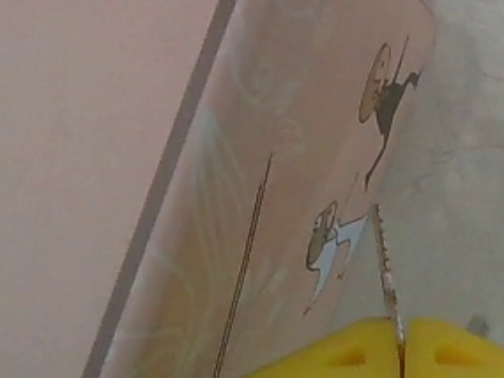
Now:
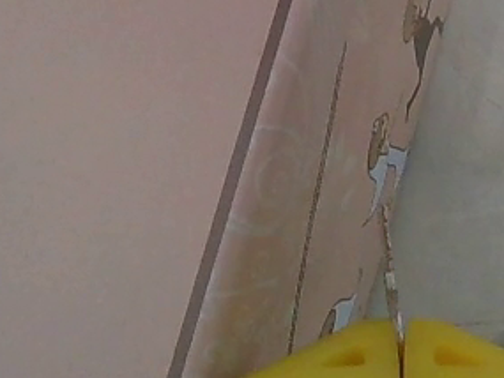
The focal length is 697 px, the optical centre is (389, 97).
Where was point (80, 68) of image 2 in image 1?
out of view
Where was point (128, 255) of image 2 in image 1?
out of view
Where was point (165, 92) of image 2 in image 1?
out of view
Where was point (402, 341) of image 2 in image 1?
on the gripper
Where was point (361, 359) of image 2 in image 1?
on the gripper
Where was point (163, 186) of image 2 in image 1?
out of view
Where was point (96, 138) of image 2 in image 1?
out of view
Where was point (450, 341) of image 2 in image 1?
on the gripper
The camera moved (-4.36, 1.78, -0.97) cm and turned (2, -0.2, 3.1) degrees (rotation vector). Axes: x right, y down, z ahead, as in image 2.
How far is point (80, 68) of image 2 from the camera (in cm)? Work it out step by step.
Match in image 1: out of view, so can't triangulate
Depth by eye ~ 7.8 cm
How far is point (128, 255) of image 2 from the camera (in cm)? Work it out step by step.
Match in image 1: out of view, so can't triangulate
Depth by eye ~ 7.5 cm
